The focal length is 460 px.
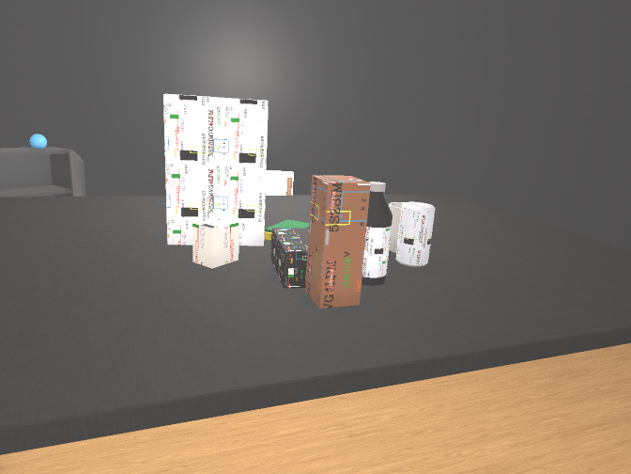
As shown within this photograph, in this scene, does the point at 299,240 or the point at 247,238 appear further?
the point at 247,238

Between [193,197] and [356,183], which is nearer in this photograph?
[356,183]

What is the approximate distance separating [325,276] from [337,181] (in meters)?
0.14

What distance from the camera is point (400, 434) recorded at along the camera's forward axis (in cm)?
175.1

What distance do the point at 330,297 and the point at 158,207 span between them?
0.78 meters

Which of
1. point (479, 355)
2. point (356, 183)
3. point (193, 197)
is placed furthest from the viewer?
point (193, 197)

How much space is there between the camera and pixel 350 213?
671 millimetres

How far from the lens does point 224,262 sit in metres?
0.86

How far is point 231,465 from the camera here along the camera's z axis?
155.7cm

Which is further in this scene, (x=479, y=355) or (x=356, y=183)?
(x=356, y=183)

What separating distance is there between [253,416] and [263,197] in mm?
1164

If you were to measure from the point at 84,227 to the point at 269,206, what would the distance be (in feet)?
1.73

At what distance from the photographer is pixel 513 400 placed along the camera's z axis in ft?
6.61

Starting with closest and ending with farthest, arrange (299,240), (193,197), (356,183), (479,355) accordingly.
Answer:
(479,355)
(356,183)
(299,240)
(193,197)

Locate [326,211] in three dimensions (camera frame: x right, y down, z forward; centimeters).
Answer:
(1.6, -3.7, 65.7)

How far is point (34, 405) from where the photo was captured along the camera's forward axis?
444 millimetres

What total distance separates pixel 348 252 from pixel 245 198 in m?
0.35

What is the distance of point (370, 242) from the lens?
2.576 ft

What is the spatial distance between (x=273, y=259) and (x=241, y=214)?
15.1 centimetres

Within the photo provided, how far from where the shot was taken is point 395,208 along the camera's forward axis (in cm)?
97.7

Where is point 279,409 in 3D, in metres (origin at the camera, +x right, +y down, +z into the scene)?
(-0.147, 0.701, 1.858)

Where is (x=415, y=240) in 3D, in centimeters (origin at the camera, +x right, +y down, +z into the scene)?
(19.9, 0.6, 90.4)

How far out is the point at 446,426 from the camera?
1.81m
